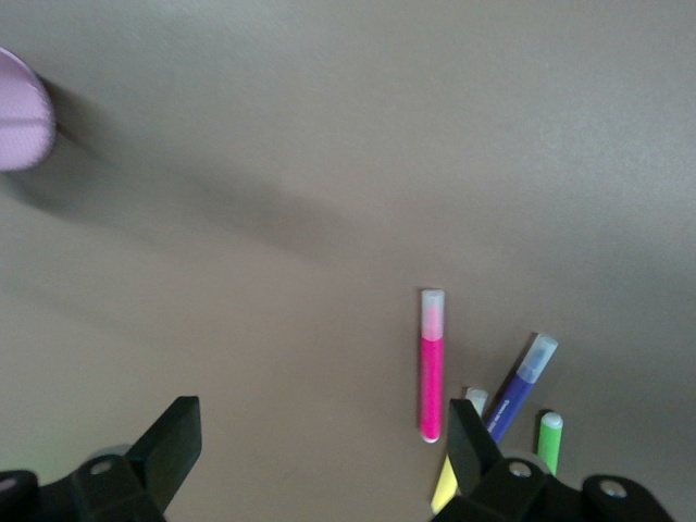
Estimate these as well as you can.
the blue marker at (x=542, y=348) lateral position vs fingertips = right by 15.0cm
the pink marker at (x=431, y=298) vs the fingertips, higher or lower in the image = higher
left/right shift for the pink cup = left by 20.0cm
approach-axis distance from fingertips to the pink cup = 12.0cm
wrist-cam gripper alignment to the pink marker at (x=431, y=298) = right by 6.7cm, up by 2.6cm
